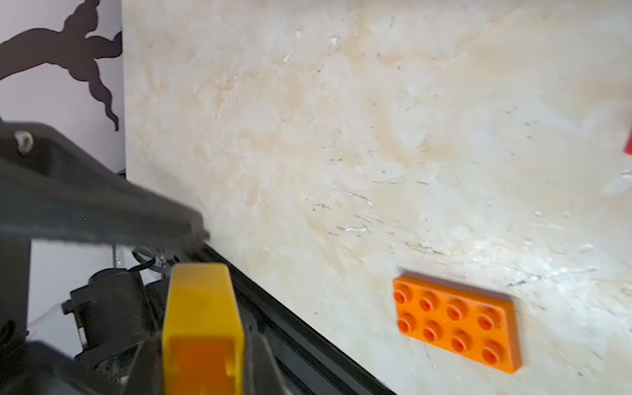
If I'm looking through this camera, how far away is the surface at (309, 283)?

0.377 m

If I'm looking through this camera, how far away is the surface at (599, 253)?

0.237 m

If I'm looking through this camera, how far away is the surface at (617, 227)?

0.230 m

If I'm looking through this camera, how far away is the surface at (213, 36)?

0.408 m

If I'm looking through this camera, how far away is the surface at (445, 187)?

0.278 m

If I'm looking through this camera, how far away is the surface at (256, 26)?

0.360 m

